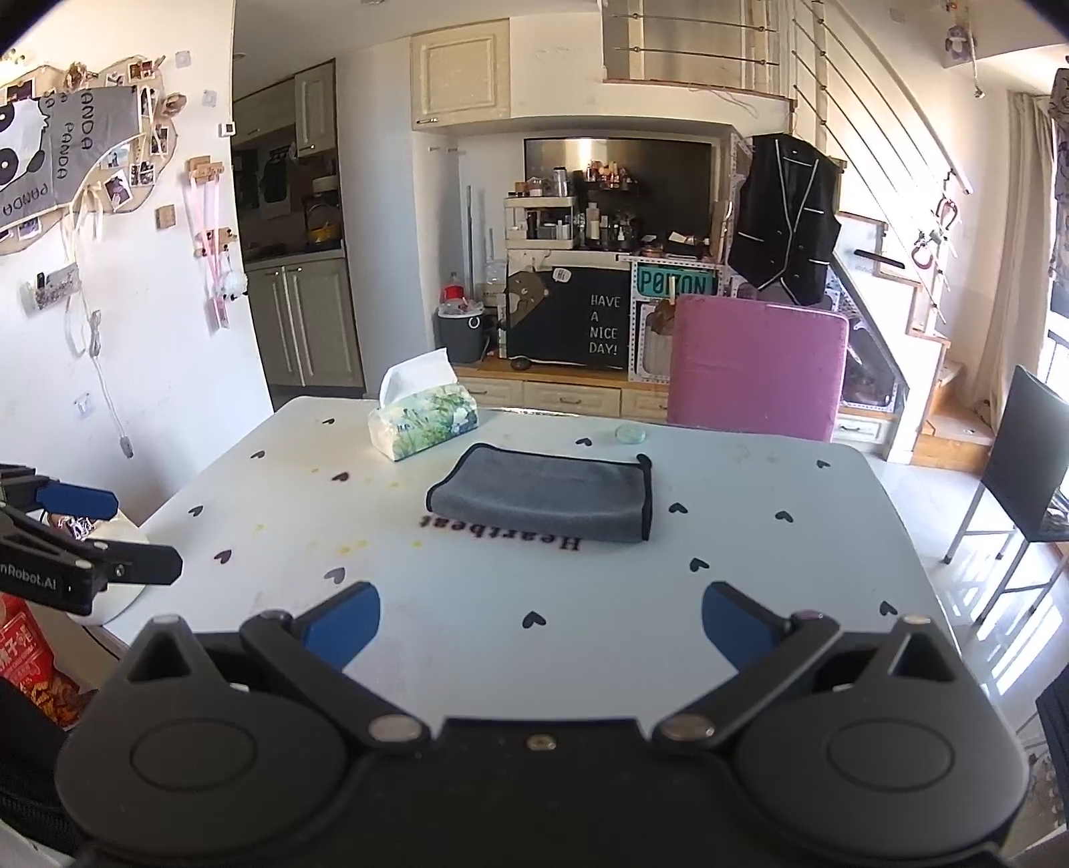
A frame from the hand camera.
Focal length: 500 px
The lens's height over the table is 0.415 m.
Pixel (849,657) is 0.347 m above the table.
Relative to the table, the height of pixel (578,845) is 0.362 m.
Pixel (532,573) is 0.000 m above the table.
